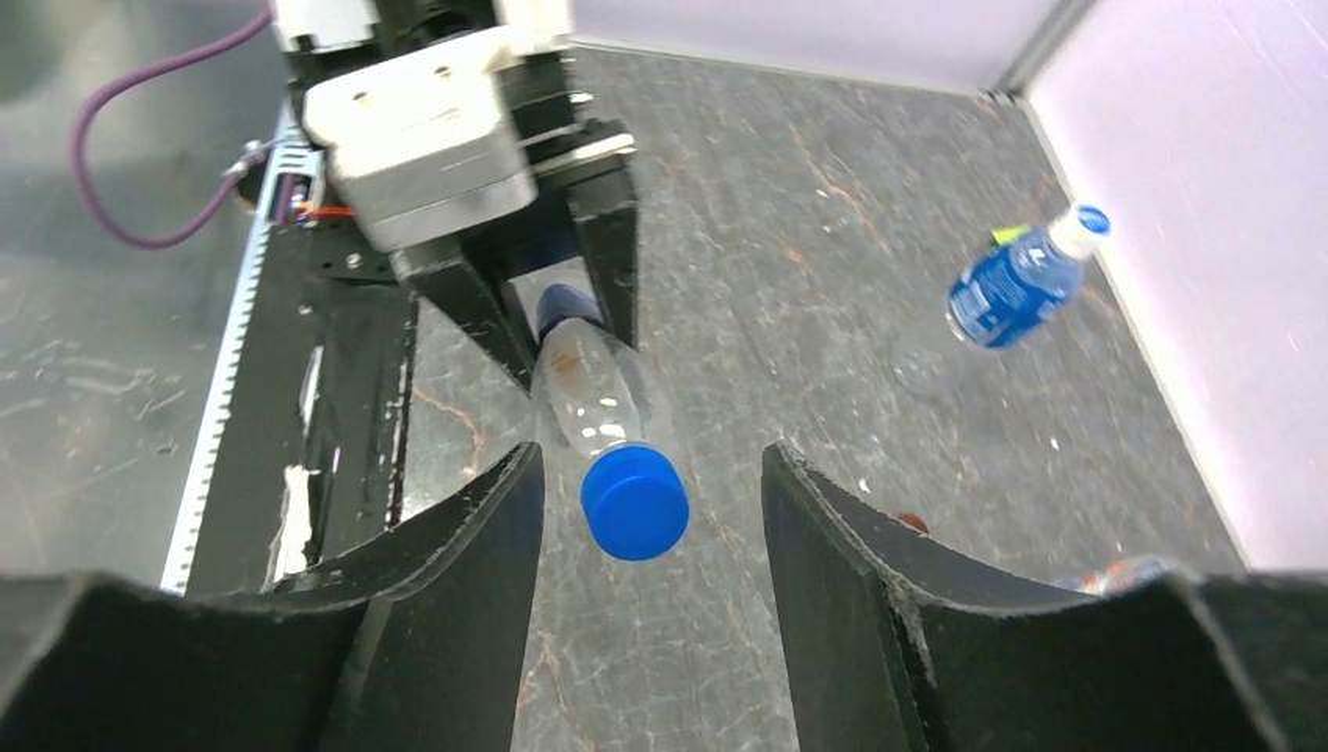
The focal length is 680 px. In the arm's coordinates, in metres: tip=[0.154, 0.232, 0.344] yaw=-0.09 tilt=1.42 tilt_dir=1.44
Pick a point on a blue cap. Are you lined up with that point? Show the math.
Blue cap: at (633, 494)
Spot straight below the gripper: (615, 522)
Error right in the image ~ 0.003 m
Error up in the image ~ 0.006 m
Image right, in the arm's axes = (cos(yaw), sin(yaw)) = (cos(-0.09), sin(-0.09)) = (0.996, -0.090)
Image up, in the arm's axes = (-sin(yaw), cos(yaw)) = (0.090, 0.996)
Move = error right * image right + error up * image up = 0.003 * (0.996, -0.090) + 0.006 * (0.090, 0.996) = (0.004, 0.006) m
Target = tip + move = (0.154, 0.232) + (0.004, 0.006) = (0.158, 0.238) m
Distance to move = sqrt(0.004**2 + 0.006**2) = 0.007 m
Lined up (within 0.02 m)? 0.007 < 0.02, so yes
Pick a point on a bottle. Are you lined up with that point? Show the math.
Bottle: at (1017, 285)
Spot straight below the gripper: (615, 522)
Error right in the image ~ 0.292 m
Error up in the image ~ 0.224 m
Image right, in the arm's axes = (cos(yaw), sin(yaw)) = (cos(-0.09), sin(-0.09)) = (0.996, -0.090)
Image up, in the arm's axes = (-sin(yaw), cos(yaw)) = (0.090, 0.996)
Move = error right * image right + error up * image up = 0.292 * (0.996, -0.090) + 0.224 * (0.090, 0.996) = (0.311, 0.197) m
Target = tip + move = (0.154, 0.232) + (0.311, 0.197) = (0.465, 0.429) m
Distance to move = sqrt(0.311**2 + 0.197**2) = 0.368 m
Lined up (within 0.02 m)? 0.368 >= 0.02, so no
